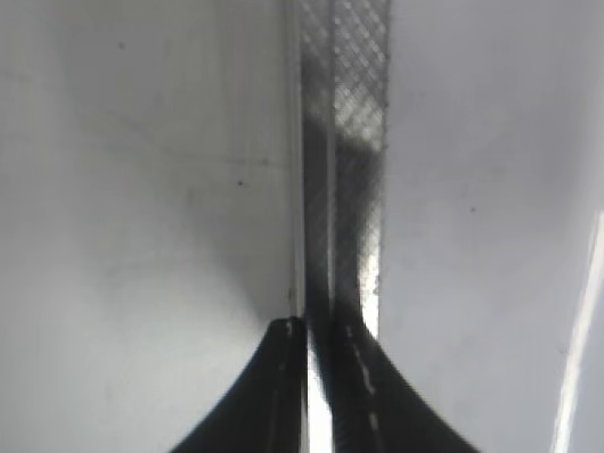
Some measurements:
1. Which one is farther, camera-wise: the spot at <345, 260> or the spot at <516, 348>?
spot at <516, 348>
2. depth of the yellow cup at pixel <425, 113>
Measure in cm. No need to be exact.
Not visible.
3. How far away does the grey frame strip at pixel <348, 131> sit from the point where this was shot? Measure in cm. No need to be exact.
10
